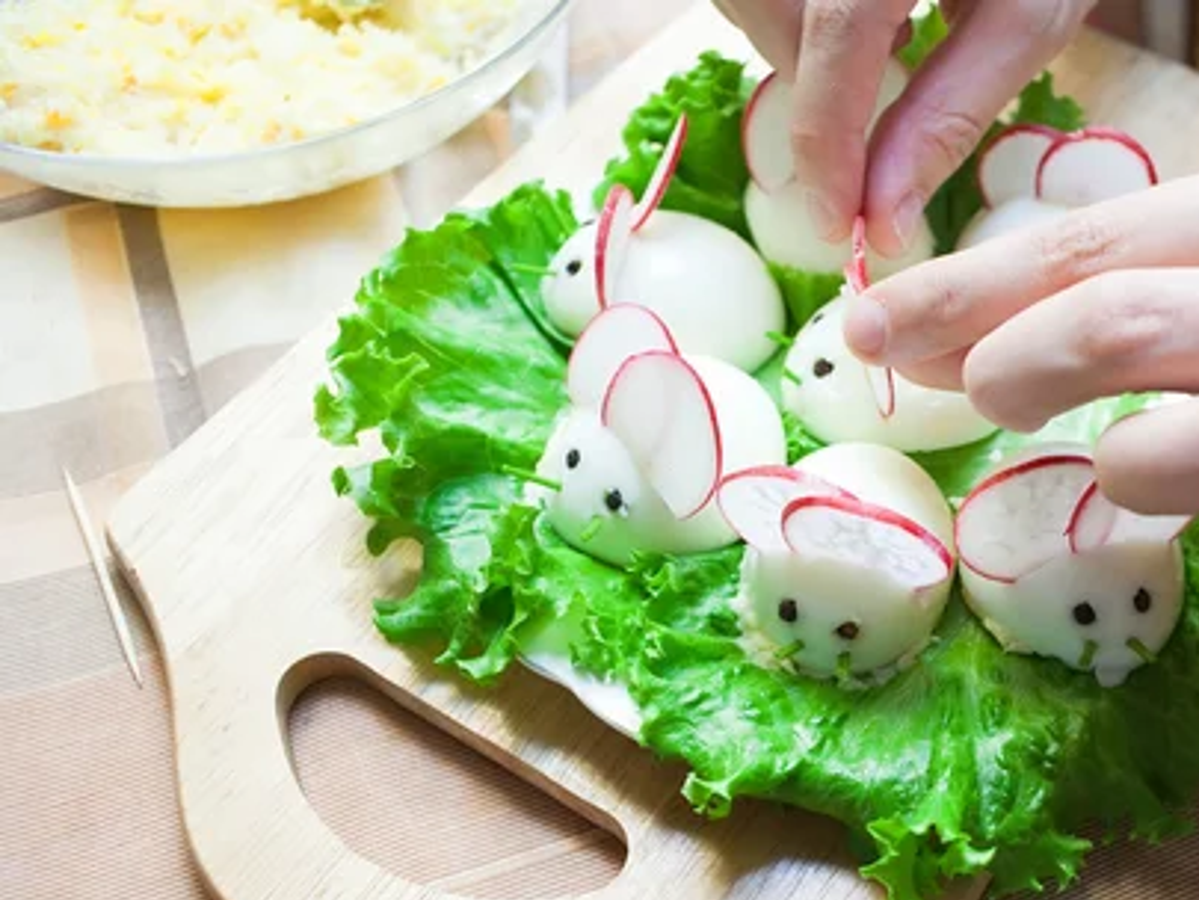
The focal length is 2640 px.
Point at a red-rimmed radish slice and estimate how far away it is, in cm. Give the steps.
Pixel: (667, 427)
Opposite edges: (637, 356), (700, 507)
Apparent size = √((700 - 637)² + (507 - 356)²) = 164 px
Actual size ≈ 3.5 cm
Depth = focal length · actual size / apparent size = 2640 · 3.5 / 164 = 56.3 cm
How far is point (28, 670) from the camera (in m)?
0.577
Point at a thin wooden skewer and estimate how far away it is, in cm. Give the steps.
Pixel: (105, 578)
Opposite edges: (63, 469), (140, 685)
Apparent size = √((140 - 63)² + (685 - 469)²) = 229 px
Actual size ≈ 5.1 cm
Depth = focal length · actual size / apparent size = 2640 · 5.1 / 229 = 58.8 cm
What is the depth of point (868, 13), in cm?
56.2
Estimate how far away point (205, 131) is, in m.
0.647
